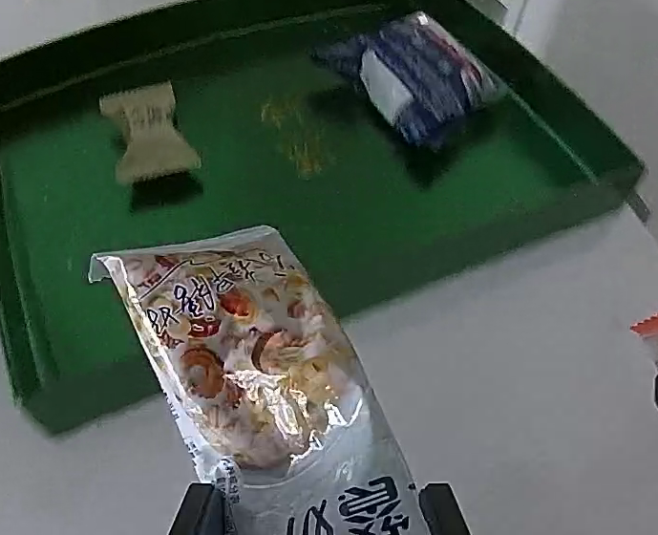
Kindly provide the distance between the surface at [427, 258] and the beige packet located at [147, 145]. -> Estimated: 136mm.
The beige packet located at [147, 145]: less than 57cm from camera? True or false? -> True.
